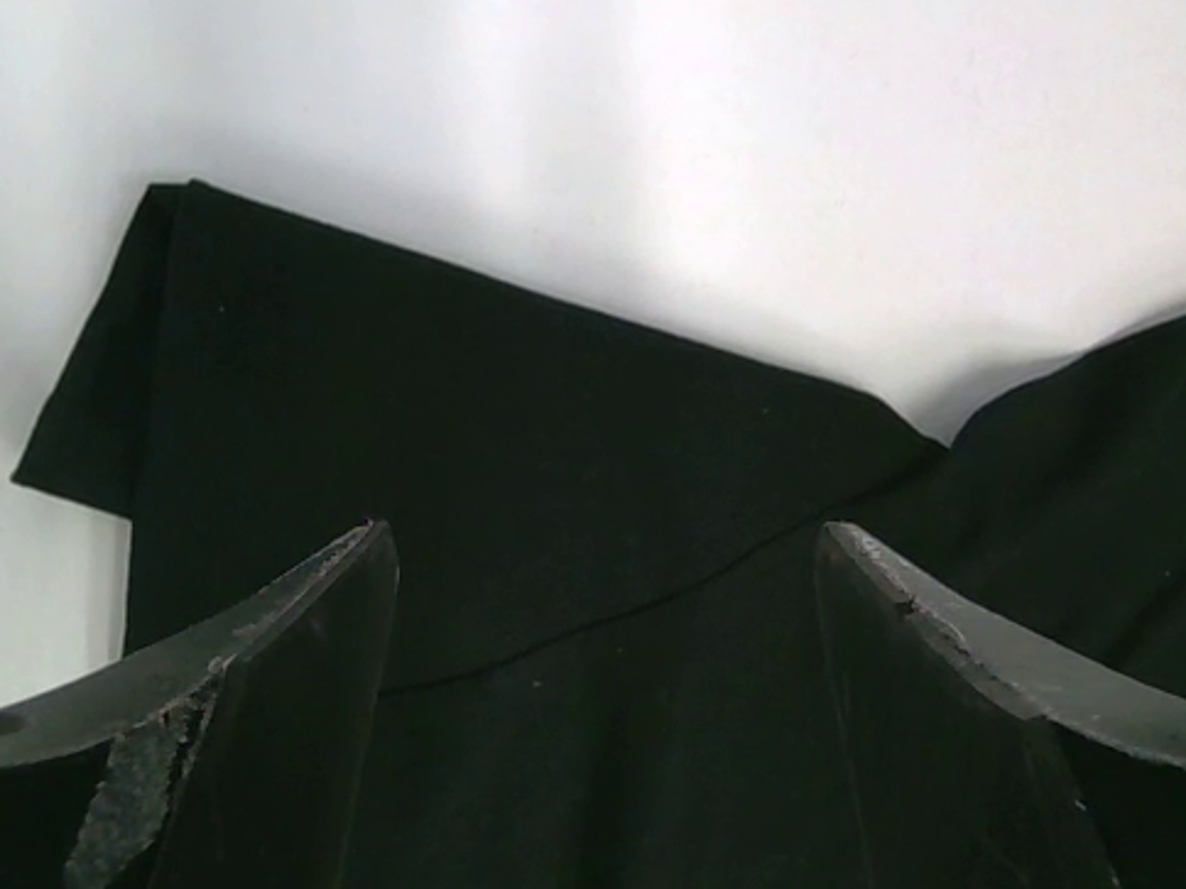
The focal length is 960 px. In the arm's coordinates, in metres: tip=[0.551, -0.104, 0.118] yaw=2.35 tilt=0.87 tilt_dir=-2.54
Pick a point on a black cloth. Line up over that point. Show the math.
Black cloth: at (608, 814)
Where the gripper would land: (530, 498)
Offset right in the image: about 0.021 m
Offset up in the image: about -0.084 m
Image right, in the arm's axes = (cos(yaw), sin(yaw)) = (cos(2.35), sin(2.35)) = (-0.703, 0.711)
Image up, in the arm's axes = (-sin(yaw), cos(yaw)) = (-0.711, -0.703)
Move = offset right * image right + offset up * image up = 0.021 * (-0.703, 0.711) + (-0.084) * (-0.711, -0.703) = (0.045, 0.074) m
Target = tip + move = (0.551, -0.104) + (0.045, 0.074) = (0.596, -0.030) m
Distance to move = sqrt(0.045^2 + 0.074^2) = 0.087 m
Already lined up (within 0.02 m)? 0.087 >= 0.02, so no
